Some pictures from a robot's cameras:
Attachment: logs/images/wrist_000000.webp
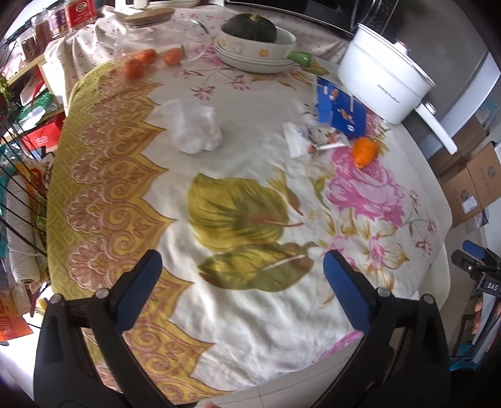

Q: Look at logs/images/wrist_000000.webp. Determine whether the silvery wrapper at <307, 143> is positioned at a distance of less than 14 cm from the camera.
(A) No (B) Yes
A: A
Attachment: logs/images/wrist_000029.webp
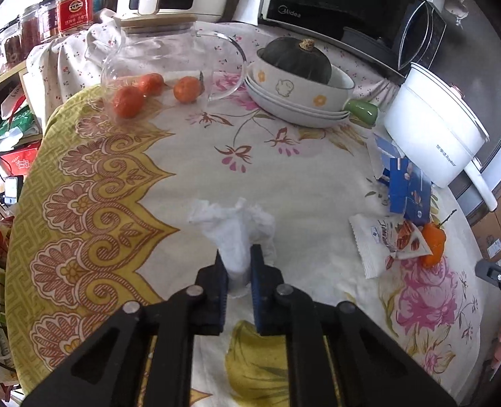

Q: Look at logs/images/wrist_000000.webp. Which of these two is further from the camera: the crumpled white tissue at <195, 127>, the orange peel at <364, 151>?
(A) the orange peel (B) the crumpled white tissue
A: A
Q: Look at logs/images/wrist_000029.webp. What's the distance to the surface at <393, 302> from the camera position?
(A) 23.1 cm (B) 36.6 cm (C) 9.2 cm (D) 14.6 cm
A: D
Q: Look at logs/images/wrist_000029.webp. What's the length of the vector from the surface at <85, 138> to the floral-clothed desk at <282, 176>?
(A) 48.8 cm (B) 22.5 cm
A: B
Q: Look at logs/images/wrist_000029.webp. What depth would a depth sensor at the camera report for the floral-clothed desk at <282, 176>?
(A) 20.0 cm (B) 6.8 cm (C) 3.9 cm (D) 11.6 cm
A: A
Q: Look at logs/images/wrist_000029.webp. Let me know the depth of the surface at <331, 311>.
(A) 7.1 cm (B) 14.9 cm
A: A
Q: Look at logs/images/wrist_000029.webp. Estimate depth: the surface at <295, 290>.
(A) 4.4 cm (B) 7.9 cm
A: B
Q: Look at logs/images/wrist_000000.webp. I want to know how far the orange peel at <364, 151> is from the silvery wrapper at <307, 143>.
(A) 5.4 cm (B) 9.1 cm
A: B
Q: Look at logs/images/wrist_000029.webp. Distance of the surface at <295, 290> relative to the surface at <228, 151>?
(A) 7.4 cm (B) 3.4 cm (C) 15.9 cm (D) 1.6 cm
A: C
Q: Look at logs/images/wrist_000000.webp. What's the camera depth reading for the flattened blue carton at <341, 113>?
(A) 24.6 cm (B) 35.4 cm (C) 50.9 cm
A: A
